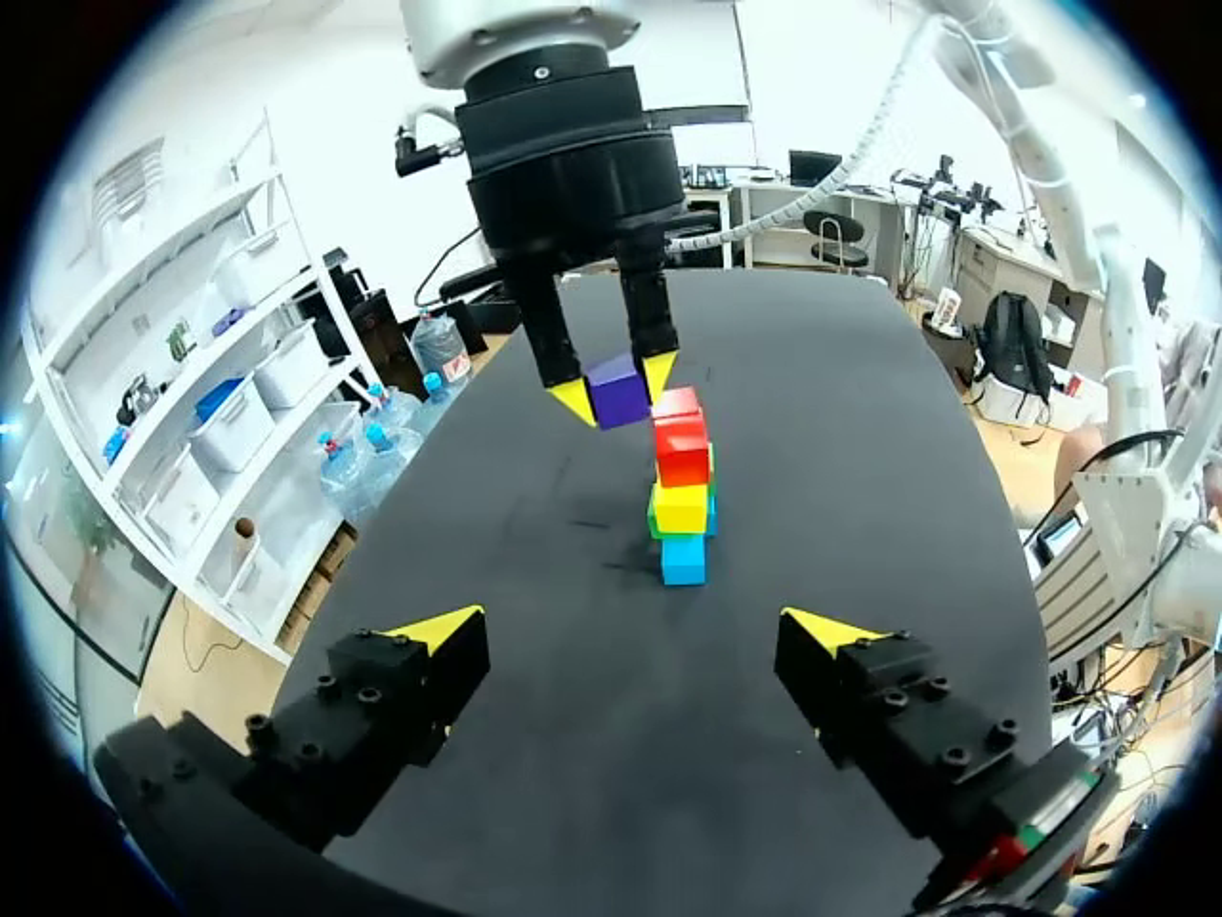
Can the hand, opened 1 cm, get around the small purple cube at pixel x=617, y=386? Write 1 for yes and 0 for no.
0

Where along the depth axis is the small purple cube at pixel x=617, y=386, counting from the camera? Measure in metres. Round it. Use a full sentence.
From where the picture was taken, the small purple cube at pixel x=617, y=386 is about 0.22 m away.

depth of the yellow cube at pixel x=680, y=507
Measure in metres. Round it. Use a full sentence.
The range from the camera to the yellow cube at pixel x=680, y=507 is 0.24 m.

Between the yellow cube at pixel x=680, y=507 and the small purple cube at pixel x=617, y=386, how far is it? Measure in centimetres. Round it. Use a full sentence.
The actual distance between the small purple cube at pixel x=617, y=386 and the yellow cube at pixel x=680, y=507 is close to 8 cm.

